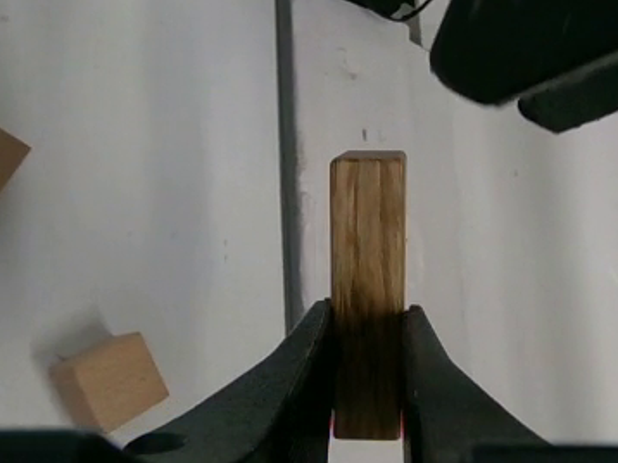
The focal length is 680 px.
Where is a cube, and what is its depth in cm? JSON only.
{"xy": [111, 382], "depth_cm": 26.0}
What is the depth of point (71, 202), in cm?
29.0
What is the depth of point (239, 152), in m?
0.351
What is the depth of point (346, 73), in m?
0.406
